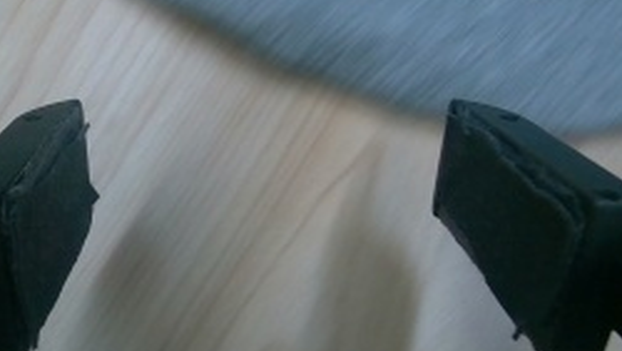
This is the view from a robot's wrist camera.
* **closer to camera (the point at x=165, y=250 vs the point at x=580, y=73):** The point at x=165, y=250
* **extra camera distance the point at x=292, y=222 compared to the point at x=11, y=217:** 6 cm
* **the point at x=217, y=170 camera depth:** 12 cm
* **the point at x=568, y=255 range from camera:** 7 cm
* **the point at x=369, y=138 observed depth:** 13 cm
